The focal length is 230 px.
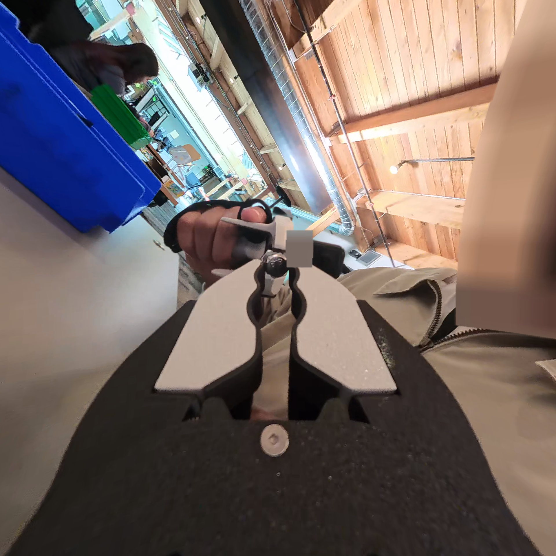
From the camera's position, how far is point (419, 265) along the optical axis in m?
3.915

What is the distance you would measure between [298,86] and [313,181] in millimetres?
1434

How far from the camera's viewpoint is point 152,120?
308.0cm

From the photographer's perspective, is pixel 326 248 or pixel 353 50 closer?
pixel 326 248

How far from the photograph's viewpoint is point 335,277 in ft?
0.939

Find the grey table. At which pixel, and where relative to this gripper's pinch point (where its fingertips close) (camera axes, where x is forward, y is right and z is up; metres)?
(75, 301), offset (0.078, -0.191, -0.031)

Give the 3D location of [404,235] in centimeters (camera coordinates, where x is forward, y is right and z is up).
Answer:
(418.6, 227.3, 76.6)

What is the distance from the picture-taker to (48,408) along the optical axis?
0.477 feet

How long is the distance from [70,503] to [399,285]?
1.235 feet

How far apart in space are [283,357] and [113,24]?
24.799 feet

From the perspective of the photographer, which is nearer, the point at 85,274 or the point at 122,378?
the point at 122,378

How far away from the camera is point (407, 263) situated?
4.102 metres

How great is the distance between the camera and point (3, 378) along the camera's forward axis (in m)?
0.137

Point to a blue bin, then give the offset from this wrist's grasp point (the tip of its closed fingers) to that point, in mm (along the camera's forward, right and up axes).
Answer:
(60, 144), offset (118, -243, 140)

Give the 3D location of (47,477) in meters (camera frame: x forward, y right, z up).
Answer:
(0.124, -0.123, -0.106)

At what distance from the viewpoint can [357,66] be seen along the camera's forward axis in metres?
2.929

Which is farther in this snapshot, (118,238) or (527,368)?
(118,238)

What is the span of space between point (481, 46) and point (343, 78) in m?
1.703

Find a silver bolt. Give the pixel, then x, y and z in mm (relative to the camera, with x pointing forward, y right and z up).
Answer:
[274, 264], at (130, -2, 7)

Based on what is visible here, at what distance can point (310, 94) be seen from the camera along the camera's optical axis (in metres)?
3.642
